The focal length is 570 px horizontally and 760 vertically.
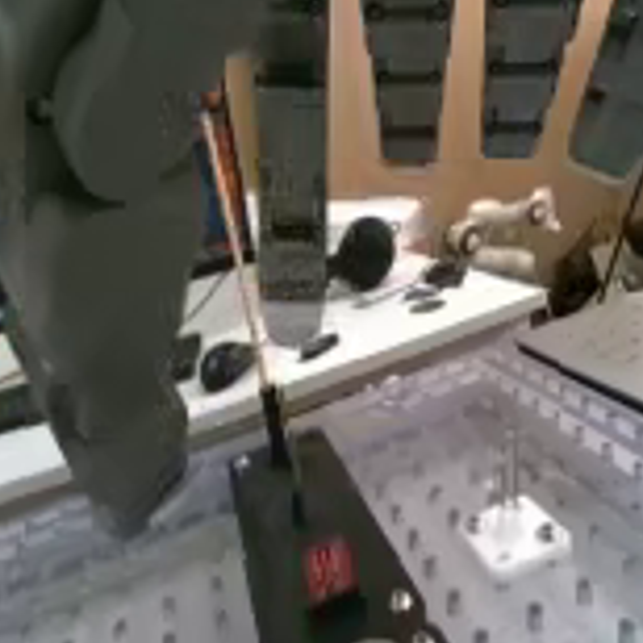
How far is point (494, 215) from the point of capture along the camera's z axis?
8.394 ft

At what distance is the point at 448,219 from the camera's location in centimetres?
274.5

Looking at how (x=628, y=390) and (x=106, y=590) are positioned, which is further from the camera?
(x=628, y=390)

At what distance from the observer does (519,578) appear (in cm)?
24.0

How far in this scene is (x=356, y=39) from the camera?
2.539m

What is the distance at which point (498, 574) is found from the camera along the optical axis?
242 millimetres

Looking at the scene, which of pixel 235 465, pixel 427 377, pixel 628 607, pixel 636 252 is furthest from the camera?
pixel 636 252

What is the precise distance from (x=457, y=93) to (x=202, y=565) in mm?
2668

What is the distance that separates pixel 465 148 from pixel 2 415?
7.705 ft

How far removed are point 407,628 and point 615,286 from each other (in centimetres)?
241.5

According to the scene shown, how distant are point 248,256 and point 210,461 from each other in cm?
63.4

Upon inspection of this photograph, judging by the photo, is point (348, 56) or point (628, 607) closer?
point (628, 607)

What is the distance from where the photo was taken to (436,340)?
2.537 feet

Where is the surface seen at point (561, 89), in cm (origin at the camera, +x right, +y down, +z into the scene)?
(122.7, -89.2, 287.0)

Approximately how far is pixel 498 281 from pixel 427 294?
115 millimetres

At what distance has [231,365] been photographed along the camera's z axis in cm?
77.1

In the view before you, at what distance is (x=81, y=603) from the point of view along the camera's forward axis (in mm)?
305

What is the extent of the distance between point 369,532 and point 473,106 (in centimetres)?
270.6

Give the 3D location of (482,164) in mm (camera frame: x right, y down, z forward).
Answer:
(792, -579, 2789)

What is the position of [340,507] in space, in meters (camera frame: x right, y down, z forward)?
(0.010, 0.077, 0.309)

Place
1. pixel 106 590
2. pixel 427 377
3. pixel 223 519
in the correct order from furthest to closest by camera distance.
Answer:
pixel 427 377 → pixel 223 519 → pixel 106 590

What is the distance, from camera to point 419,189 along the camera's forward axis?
2.682m

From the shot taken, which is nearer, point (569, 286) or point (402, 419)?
point (402, 419)
